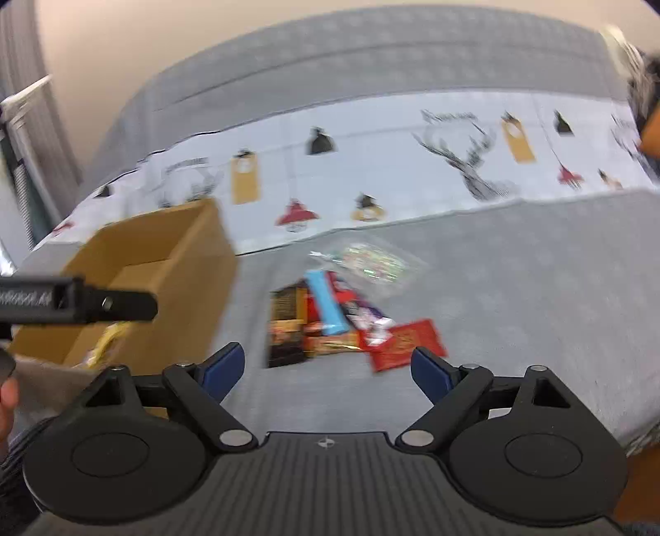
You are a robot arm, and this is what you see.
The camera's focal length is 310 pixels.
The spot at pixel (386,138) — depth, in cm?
58.6 cm

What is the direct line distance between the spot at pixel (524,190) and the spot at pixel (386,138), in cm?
30.8 cm

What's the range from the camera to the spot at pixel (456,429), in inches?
2.4 in

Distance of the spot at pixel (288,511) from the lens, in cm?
3.8 cm

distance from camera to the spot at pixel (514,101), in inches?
21.5 in

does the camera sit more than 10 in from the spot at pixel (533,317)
yes

